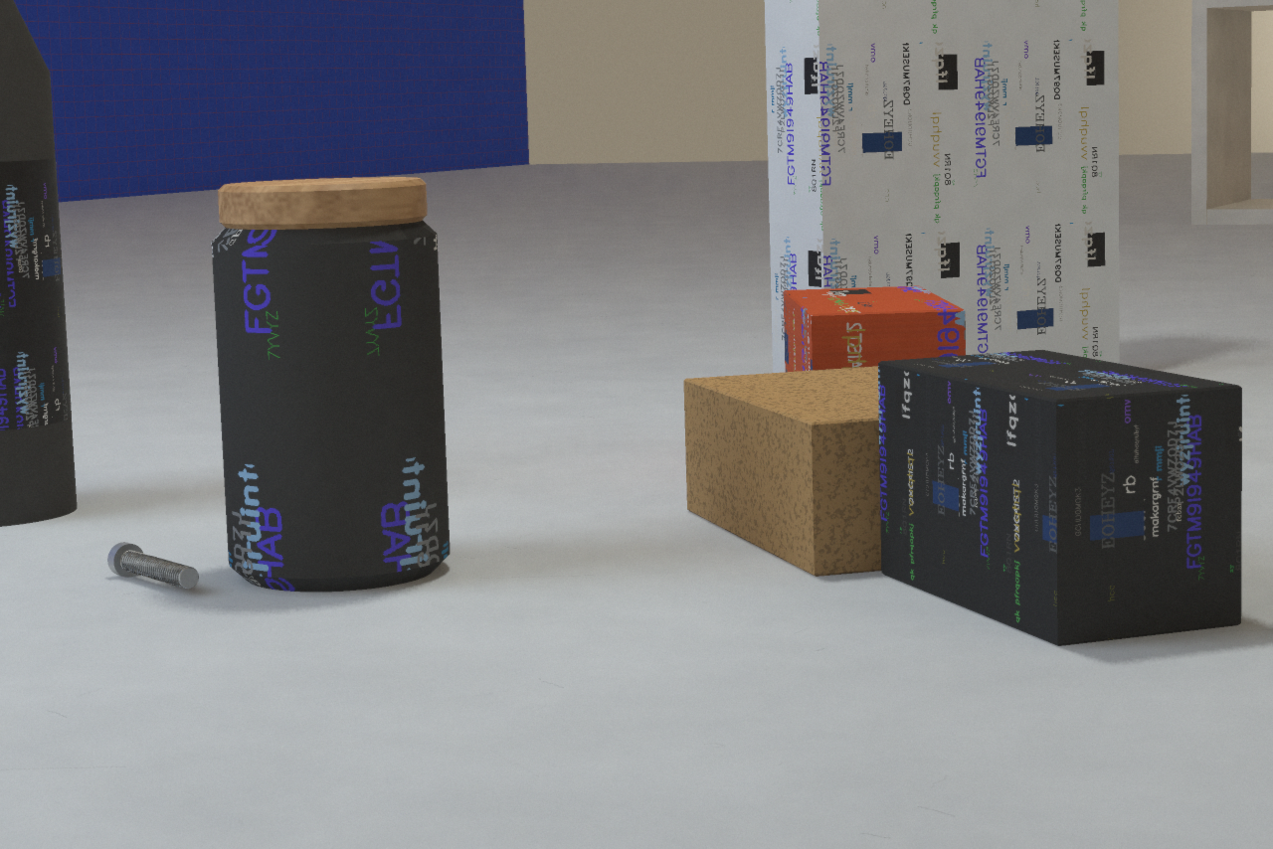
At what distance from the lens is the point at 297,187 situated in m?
0.827

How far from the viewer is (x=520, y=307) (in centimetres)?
197.2

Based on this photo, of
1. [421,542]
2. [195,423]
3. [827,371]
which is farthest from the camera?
[195,423]

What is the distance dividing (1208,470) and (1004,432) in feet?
0.207

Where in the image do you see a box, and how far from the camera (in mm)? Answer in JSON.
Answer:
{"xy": [1063, 492], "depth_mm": 726}

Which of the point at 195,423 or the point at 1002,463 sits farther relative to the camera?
the point at 195,423

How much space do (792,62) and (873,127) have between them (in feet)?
0.181

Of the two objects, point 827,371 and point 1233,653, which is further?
point 827,371

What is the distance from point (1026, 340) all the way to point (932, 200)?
0.334ft

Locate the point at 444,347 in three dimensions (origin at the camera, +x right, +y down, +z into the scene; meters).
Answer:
(-0.133, -0.053, 1.673)

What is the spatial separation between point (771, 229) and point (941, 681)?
2.098 ft

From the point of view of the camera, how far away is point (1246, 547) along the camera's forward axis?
0.878 metres

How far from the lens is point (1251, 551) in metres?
0.870

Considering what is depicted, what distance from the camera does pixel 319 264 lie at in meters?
0.826

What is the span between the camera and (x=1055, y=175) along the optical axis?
1.334 m

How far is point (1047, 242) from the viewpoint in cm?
133.6

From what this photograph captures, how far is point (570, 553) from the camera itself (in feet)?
2.972

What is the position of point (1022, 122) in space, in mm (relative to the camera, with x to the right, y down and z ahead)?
(211, -165, 1319)
